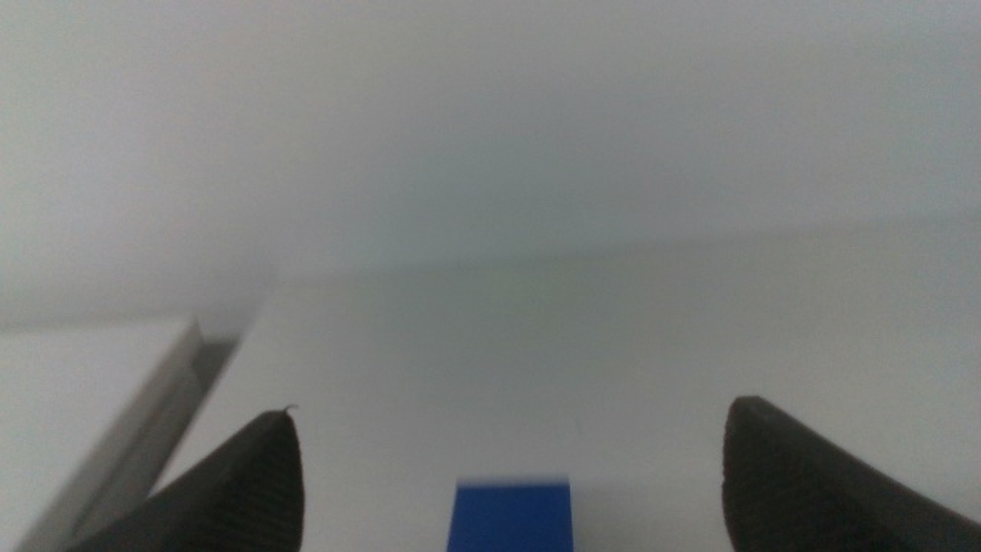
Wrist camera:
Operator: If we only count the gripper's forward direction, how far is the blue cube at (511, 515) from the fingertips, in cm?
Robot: 13.8
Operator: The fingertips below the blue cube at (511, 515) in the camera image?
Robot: no
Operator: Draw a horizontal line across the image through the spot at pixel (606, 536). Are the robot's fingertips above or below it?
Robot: above
